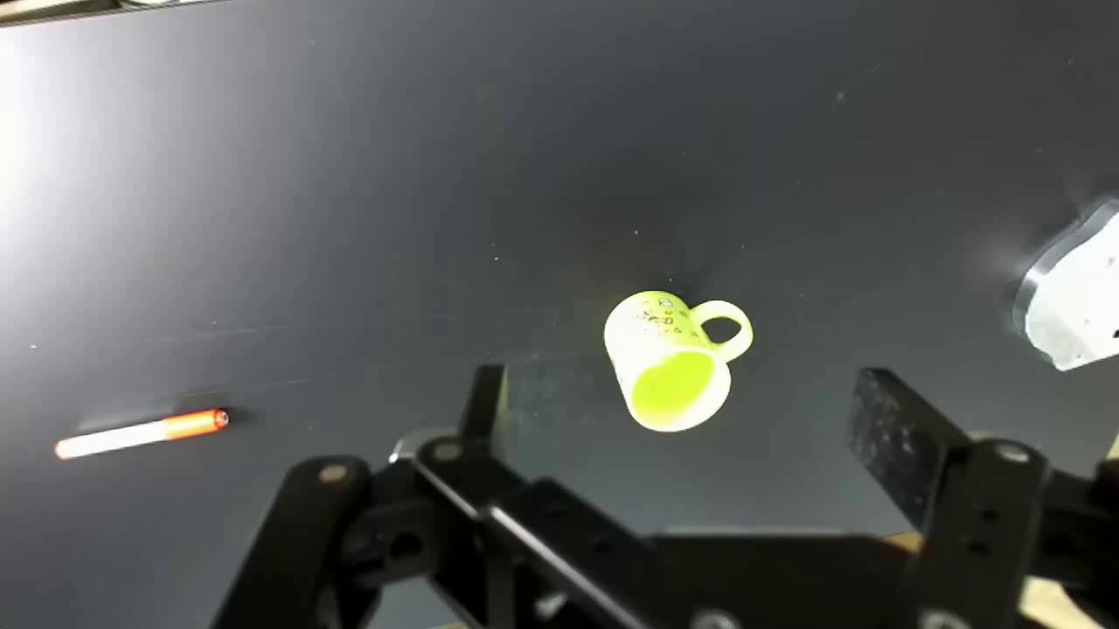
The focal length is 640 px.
A gripper closing on the cup needs an opening of about 11 cm.
distance from the marker at pixel (140, 435) to the cup at pixel (652, 337) is roughly 45 cm
